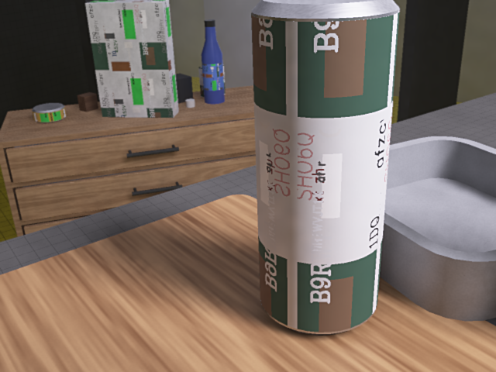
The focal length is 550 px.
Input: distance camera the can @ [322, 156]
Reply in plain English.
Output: Depth: 19.4 centimeters.
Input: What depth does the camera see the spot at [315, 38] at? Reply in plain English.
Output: Approximately 17.8 centimeters.
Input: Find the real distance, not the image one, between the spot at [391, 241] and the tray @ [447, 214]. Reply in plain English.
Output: Around 8.3 centimeters, point to point.
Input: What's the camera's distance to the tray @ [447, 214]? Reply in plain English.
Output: It's 32.0 centimeters away.
